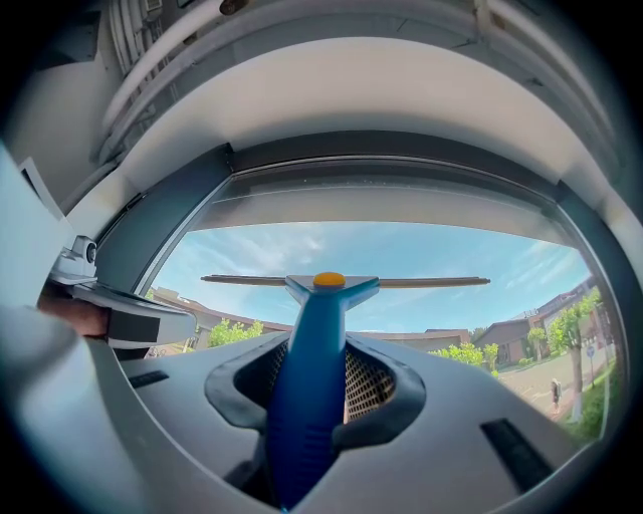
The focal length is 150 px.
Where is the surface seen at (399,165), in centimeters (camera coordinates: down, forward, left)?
(-31.2, 40.9, -27.0)

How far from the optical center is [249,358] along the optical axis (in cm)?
6.3

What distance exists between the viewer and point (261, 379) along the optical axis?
6.7cm

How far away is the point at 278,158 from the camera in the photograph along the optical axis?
45.7 centimetres

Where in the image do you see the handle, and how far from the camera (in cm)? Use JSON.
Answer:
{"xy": [312, 382], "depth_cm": 6.7}

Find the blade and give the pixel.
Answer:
(422, 282)

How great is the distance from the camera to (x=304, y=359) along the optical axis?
7.6 cm

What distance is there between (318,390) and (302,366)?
15mm

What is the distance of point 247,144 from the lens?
0.456 meters

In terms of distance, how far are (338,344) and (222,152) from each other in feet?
2.201

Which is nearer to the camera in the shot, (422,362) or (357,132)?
(422,362)

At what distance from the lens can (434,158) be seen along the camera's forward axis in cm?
36.1

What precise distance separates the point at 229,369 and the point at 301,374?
3.8 centimetres

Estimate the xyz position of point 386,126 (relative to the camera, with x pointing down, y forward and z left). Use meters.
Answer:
(-0.425, 0.362, -0.221)

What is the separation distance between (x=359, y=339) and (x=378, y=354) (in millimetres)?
19

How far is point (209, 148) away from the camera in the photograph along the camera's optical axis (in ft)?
1.509

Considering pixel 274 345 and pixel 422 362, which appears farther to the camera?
pixel 274 345

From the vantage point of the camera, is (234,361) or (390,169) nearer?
(234,361)

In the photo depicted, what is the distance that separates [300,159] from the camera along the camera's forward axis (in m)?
0.450
